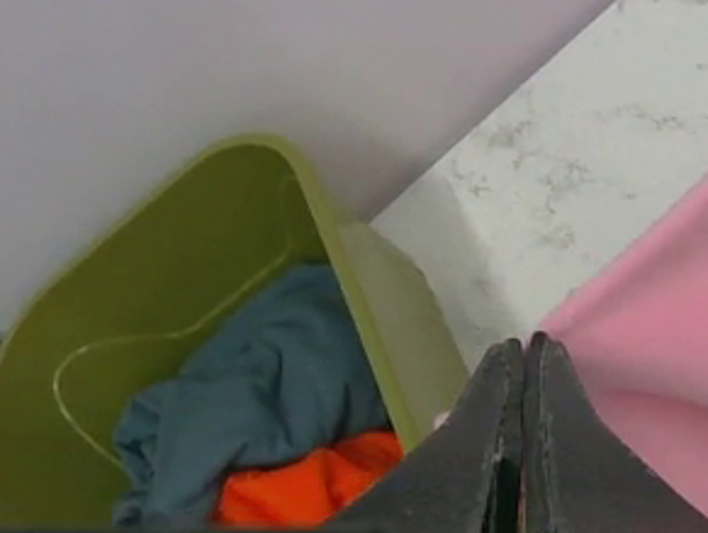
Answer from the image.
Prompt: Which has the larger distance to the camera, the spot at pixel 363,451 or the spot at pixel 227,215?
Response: the spot at pixel 227,215

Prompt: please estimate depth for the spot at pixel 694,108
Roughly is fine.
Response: approx. 0.60 m

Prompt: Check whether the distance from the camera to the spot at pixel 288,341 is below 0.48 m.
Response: no

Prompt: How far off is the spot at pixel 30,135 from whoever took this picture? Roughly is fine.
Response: approx. 0.61 m

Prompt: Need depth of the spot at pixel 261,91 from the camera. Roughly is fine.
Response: approx. 0.64 m

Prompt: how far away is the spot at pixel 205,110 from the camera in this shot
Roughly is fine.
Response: approx. 0.64 m

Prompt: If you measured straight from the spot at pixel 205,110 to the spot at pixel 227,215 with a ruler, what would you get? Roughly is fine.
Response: approx. 0.07 m

